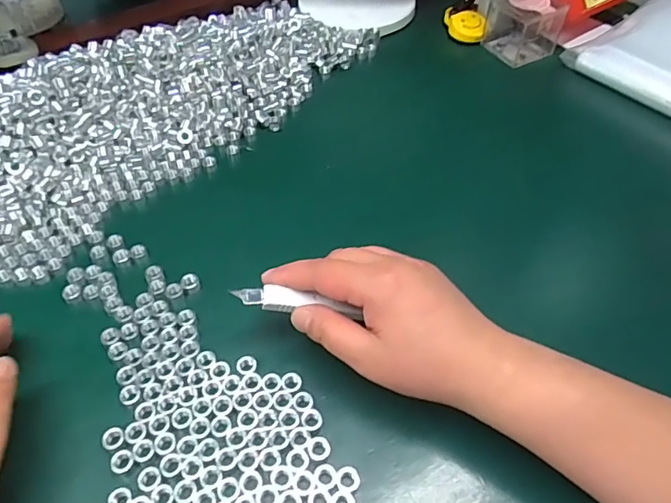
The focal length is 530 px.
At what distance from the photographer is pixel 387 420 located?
320mm

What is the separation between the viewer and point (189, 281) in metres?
0.370

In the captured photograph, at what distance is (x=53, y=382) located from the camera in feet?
1.115

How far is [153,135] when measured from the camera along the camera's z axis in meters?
0.455

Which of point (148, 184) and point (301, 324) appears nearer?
point (301, 324)

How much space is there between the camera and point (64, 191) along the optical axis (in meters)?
0.416

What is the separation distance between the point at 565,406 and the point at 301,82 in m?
0.380

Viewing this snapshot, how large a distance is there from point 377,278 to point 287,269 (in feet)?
0.198

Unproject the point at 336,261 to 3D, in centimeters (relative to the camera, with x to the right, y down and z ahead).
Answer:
(0.0, 0.5, 30.5)

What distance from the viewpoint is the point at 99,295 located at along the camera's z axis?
1.192 feet

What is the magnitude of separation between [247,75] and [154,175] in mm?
151

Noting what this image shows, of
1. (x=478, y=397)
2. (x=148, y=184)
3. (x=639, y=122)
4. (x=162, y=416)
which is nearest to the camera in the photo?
(x=478, y=397)

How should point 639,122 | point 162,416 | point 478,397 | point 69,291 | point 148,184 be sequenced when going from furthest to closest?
1. point 639,122
2. point 148,184
3. point 69,291
4. point 162,416
5. point 478,397

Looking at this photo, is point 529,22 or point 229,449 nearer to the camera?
point 229,449

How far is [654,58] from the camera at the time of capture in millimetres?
533

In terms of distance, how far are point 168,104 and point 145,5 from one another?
28.9 centimetres

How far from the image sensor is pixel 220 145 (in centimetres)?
46.5

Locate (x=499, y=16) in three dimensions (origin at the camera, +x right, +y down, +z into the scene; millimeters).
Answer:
(184, -266, 582)

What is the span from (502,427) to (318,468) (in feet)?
0.329

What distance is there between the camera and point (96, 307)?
366 mm

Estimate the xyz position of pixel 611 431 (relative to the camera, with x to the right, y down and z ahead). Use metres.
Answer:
(0.132, 0.085, 0.261)

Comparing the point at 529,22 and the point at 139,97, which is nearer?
the point at 139,97

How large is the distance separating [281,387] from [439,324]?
0.105 metres
